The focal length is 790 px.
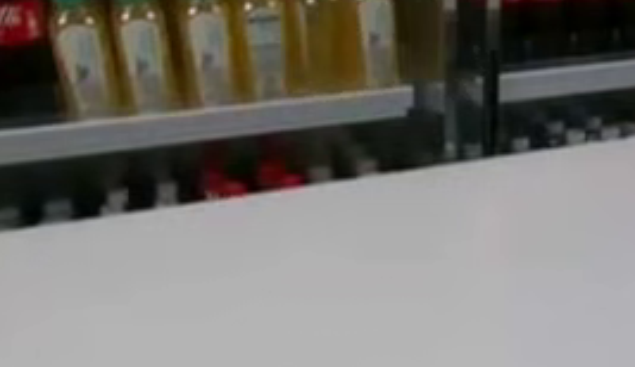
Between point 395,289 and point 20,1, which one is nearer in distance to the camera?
point 395,289

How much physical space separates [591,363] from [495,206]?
176mm

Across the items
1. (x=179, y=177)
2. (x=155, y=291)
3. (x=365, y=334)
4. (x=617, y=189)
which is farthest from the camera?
(x=179, y=177)

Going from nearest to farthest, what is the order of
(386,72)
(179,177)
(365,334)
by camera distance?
(365,334)
(386,72)
(179,177)

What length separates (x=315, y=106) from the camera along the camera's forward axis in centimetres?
103.6

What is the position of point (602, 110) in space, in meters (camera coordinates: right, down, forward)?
(0.521, -0.133, 1.390)

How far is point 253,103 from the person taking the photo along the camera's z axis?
1.032 metres

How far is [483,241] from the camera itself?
442 millimetres

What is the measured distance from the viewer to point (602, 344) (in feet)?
1.104

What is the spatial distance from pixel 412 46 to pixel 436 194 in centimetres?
56.7

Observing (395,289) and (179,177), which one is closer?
(395,289)

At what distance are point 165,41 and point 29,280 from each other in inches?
23.83

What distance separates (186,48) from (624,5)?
2.059 feet

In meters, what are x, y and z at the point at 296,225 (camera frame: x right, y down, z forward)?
(-0.011, 0.026, 0.481)

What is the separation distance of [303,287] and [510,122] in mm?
1003

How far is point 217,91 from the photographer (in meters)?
1.030

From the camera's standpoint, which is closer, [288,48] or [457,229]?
[457,229]

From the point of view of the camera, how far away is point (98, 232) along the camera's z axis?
1.613 ft

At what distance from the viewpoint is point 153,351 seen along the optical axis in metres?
0.363

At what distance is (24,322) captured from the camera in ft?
1.302

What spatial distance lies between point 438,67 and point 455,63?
0.022 meters

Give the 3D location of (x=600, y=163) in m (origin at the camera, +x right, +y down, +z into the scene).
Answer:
(0.204, -0.015, 0.546)

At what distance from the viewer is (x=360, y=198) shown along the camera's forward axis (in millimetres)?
514
